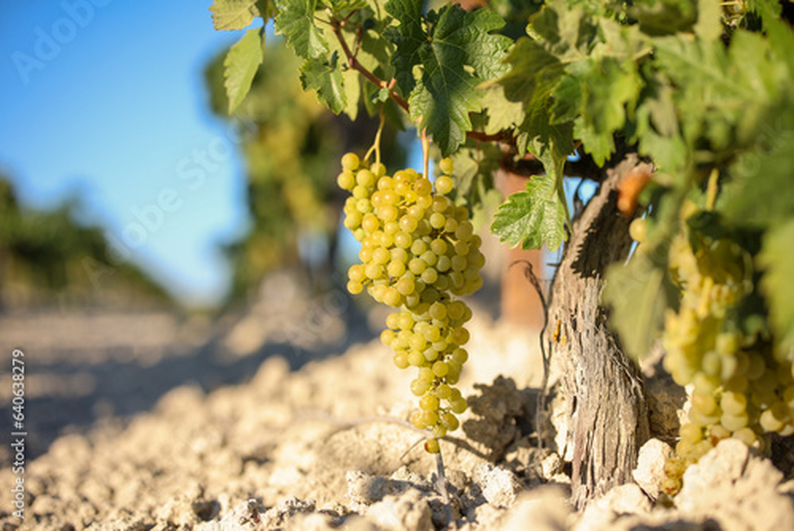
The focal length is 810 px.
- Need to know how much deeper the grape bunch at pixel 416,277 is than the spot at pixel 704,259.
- Approximately 9.1 cm
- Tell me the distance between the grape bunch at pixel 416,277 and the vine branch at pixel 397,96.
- Approximately 14.7 cm
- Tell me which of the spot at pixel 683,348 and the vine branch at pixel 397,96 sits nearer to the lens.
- The spot at pixel 683,348
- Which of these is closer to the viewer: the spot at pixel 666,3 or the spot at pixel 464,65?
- The spot at pixel 666,3
